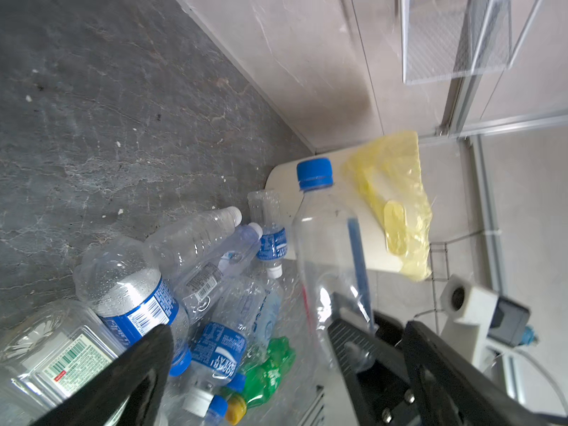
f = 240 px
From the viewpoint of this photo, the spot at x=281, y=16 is 38.4cm away.
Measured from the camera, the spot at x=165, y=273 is 25.8cm away.
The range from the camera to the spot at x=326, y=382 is 78.3cm.
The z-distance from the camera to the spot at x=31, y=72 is 20.3cm.
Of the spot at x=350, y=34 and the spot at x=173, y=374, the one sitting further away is the spot at x=350, y=34.
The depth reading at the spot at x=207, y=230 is 30.7cm.
